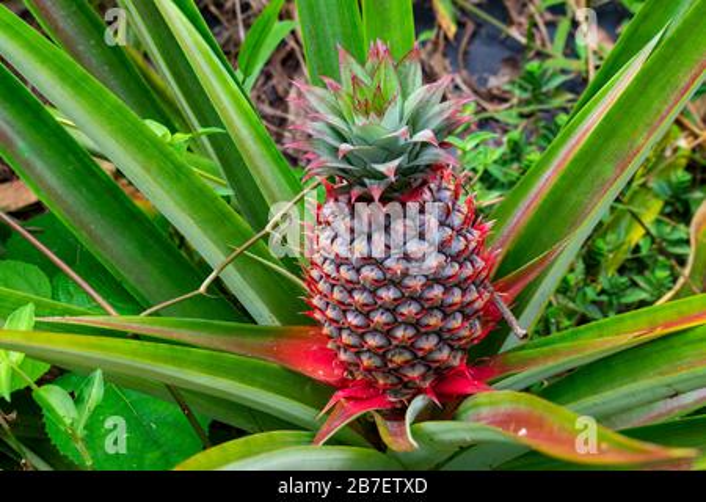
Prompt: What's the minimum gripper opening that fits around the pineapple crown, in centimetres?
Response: roughly 10.8 cm

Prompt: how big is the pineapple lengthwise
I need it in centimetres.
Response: roughly 21.7 cm

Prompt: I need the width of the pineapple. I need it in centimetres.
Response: roughly 10.5 cm

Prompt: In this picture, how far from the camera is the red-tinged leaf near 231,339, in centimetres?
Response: roughly 82.2 cm

